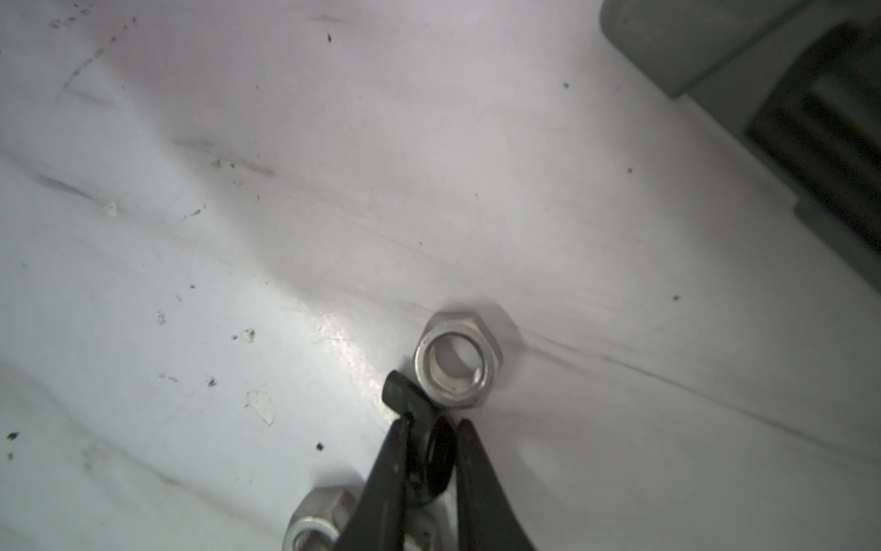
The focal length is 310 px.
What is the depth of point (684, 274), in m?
0.086
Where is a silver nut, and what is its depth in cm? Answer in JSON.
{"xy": [457, 391], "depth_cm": 8.9}
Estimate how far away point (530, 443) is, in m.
0.095
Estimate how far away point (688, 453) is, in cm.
8.7
